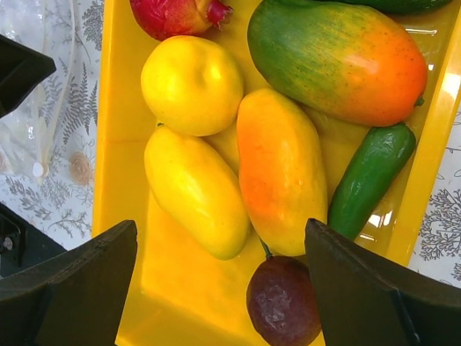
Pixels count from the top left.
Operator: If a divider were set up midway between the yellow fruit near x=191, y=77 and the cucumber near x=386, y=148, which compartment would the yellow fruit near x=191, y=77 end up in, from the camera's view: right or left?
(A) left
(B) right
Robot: (A) left
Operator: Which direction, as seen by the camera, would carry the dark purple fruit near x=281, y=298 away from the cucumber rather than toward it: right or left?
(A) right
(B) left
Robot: (B) left
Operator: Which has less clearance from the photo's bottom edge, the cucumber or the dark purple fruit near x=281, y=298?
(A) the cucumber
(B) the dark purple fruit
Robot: (B) the dark purple fruit
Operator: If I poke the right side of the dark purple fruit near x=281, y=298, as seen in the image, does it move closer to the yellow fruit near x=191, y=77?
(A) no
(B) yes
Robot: (B) yes
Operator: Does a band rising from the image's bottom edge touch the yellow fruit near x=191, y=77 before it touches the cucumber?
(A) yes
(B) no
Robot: (B) no
